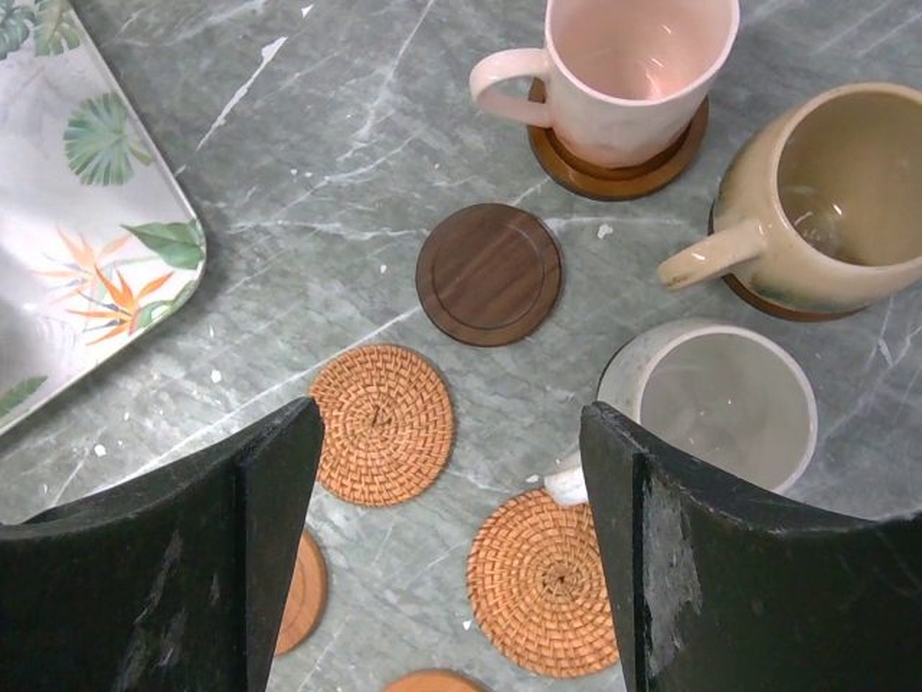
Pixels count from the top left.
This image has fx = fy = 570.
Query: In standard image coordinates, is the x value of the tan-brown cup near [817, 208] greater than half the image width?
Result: Yes.
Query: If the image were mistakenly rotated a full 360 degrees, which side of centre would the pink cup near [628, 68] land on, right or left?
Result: Right.
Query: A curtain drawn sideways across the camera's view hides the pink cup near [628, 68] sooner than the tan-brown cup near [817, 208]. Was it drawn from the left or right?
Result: Left.
